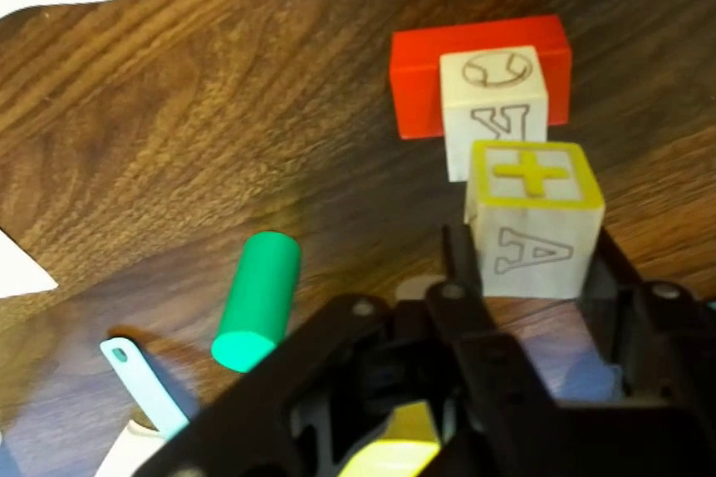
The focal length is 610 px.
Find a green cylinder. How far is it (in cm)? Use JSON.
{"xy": [252, 327], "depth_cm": 24.9}
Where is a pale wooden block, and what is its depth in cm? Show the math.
Position in the image: (492, 86)
Endpoints: (443, 118), (547, 108)
Apparent size = sqrt((547 - 443)^2 + (118 - 108)^2) = 104 px
True size: about 3.0 cm
Distance from the camera = focal length * true size / apparent size = 610 * 3.0 / 104 = 17.6 cm
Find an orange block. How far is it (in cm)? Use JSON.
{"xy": [423, 44], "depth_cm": 21.1}
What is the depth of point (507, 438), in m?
0.078
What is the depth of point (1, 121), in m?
0.252
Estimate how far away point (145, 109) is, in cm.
24.7
